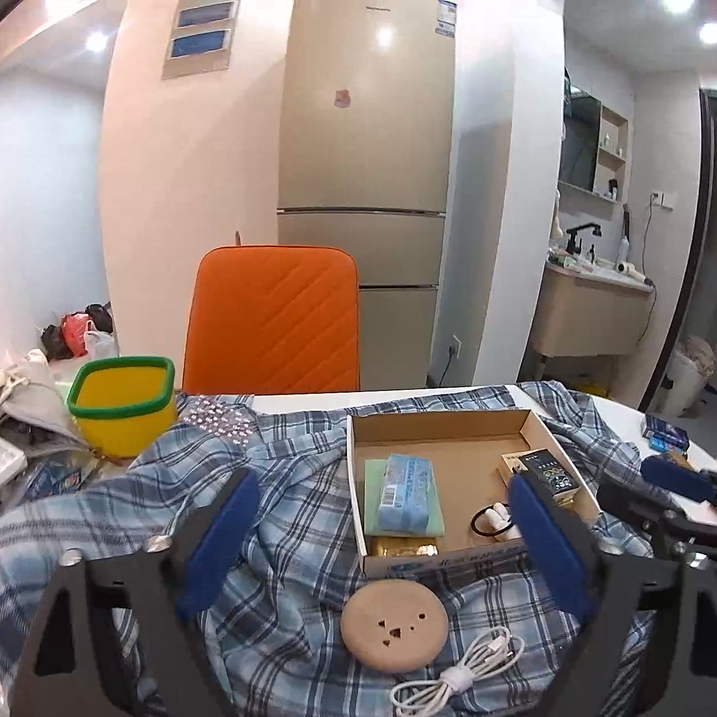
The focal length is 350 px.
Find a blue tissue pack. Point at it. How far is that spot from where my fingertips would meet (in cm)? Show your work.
Where the fingertips would meet: at (380, 467), depth ≈ 13.1 cm
Blue tissue pack: at (403, 511), depth ≈ 26.4 cm
Ahead = object depth - fingertip depth = 26.4 - 13.1 = 13.3 cm
Right of the fingertips ≈ 1.8 cm
Down from the fingertips ≈ 7.3 cm
Total distance = √(ahead² + right² + down²) = √(13.3² + 1.8² + 7.3²) = 15.3 cm
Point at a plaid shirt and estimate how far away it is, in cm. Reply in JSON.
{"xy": [281, 659], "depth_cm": 18.2}
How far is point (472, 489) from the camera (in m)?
0.361
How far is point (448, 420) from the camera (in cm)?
41.8
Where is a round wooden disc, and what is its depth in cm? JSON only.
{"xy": [394, 623], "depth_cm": 21.1}
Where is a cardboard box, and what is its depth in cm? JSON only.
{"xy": [466, 444], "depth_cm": 42.1}
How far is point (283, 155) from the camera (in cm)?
81.5
